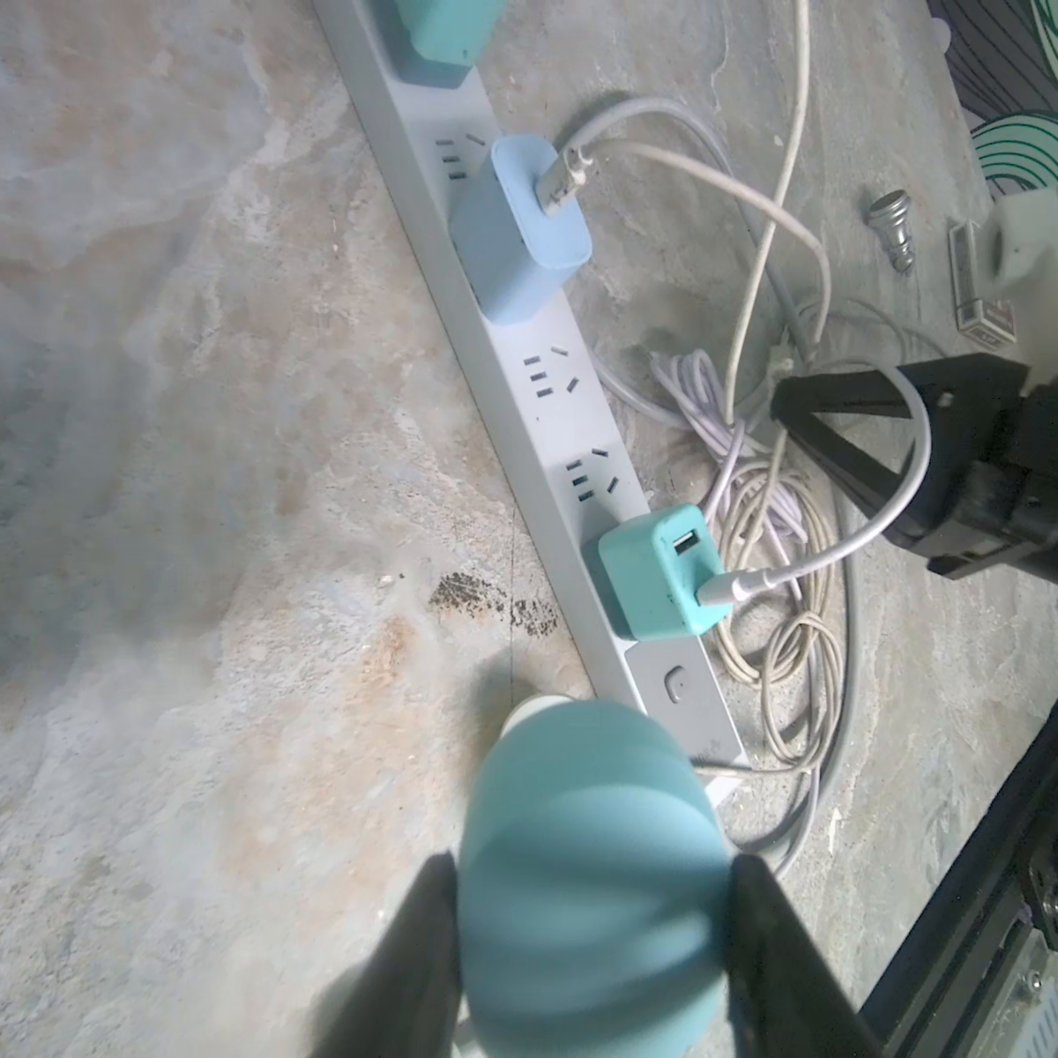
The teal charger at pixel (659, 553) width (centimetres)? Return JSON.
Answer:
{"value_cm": 4.1}
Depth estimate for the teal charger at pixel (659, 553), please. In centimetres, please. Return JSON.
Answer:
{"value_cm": 20.3}
